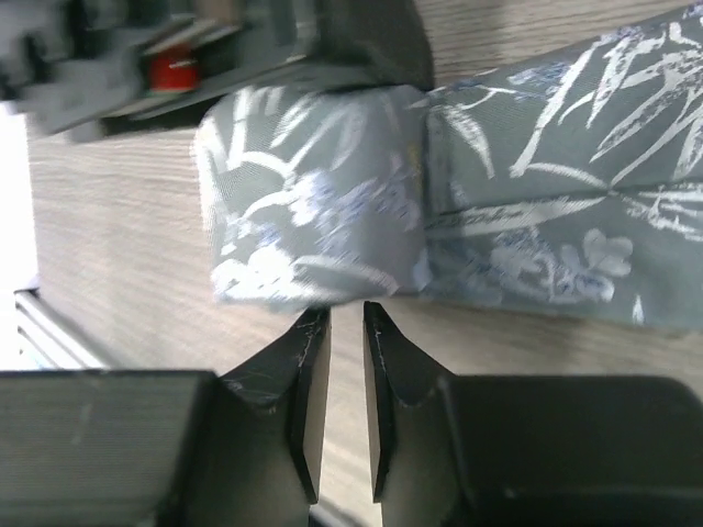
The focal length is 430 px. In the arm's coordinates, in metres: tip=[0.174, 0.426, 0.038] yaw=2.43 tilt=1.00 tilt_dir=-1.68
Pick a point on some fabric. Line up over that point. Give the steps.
Fabric: at (535, 186)
Going straight down, the gripper lands at: (377, 306)
Offset right in the picture: about 0.058 m
Offset up in the picture: about 0.042 m
Picture right, in the arm's axes = (cos(yaw), sin(yaw)) = (cos(2.43), sin(2.43)) = (-0.757, 0.653)
Picture up, in the arm's axes = (-sin(yaw), cos(yaw)) = (-0.653, -0.757)
Move = offset right * picture right + offset up * picture up = 0.058 * (-0.757, 0.653) + 0.042 * (-0.653, -0.757) = (-0.071, 0.006) m
New position = tip + move = (0.174, 0.426) + (-0.071, 0.006) = (0.103, 0.432) m
Distance to move = sqrt((-0.071)^2 + 0.006^2) = 0.071 m
Already lined up (within 0.02 m)? 0.071 >= 0.02, so no
